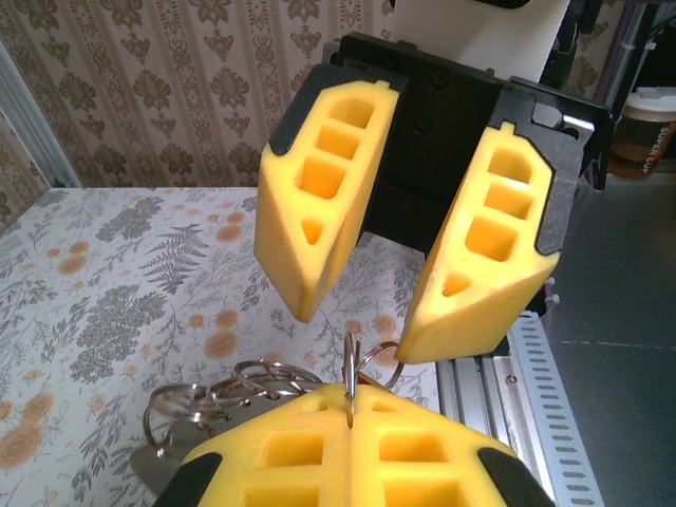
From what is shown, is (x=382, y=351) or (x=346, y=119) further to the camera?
(x=382, y=351)

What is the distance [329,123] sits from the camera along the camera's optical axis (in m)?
0.107

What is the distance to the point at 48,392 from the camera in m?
0.461

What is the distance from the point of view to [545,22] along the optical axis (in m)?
0.121

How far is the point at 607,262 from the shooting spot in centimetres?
56.7

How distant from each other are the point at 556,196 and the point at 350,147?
52 millimetres

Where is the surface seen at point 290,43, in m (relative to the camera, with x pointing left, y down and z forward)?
(0.080, -0.332, 0.645)

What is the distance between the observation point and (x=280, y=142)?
4.00 inches

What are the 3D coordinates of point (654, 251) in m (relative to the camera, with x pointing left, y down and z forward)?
(-0.441, -0.003, 0.575)

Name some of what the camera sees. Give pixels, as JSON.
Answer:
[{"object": "thin steel keyring", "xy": [353, 365]}]

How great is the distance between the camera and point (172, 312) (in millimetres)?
541

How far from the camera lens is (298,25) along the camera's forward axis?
627 millimetres

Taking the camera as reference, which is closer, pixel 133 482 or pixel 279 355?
pixel 133 482

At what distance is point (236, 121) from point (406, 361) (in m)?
0.734

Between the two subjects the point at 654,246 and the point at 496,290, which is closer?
the point at 496,290

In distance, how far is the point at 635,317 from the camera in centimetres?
49.6

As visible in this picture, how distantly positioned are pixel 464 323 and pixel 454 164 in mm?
70

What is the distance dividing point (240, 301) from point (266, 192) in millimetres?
475
